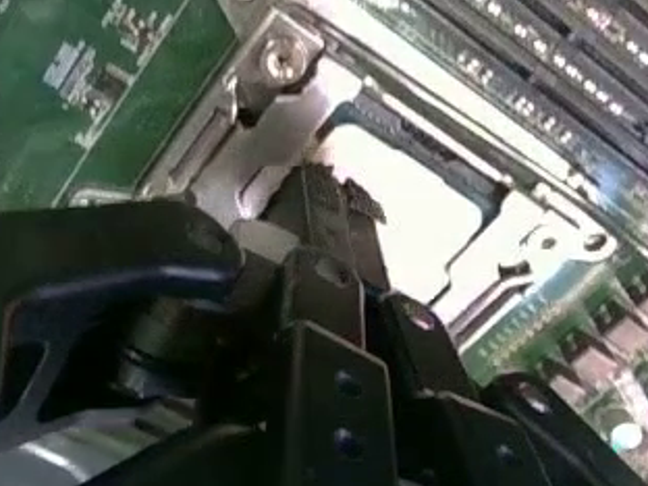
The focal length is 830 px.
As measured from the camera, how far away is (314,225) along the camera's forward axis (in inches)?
5.53

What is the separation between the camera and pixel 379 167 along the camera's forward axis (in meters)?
0.16

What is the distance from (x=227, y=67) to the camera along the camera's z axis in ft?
0.50

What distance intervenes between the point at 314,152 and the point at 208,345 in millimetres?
61

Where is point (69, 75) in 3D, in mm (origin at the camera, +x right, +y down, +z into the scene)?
(-49, -32, 156)

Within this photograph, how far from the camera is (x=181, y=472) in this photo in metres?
0.08

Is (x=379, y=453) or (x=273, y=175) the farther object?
(x=273, y=175)

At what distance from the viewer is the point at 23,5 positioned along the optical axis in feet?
0.49

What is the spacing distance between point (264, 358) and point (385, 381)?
1.5cm

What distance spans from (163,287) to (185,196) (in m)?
0.07

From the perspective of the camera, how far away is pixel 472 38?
15.7cm

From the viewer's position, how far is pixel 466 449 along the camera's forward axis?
0.09 m

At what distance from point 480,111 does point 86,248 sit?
9.5cm

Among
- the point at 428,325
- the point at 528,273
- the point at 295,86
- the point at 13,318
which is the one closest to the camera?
the point at 13,318

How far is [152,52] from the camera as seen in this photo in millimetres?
155

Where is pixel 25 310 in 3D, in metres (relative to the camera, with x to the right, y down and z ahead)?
(-0.031, 0.007, 0.083)

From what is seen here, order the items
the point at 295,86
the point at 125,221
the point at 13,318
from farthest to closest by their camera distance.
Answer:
the point at 295,86
the point at 125,221
the point at 13,318

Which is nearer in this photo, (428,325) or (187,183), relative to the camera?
(428,325)

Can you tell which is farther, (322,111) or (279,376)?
(322,111)

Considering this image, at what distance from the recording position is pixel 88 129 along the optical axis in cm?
16.2

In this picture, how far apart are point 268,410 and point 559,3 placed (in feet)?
0.34

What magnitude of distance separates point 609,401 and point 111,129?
139mm

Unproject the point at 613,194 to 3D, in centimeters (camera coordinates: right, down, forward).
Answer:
(6.1, -1.0, 17.9)
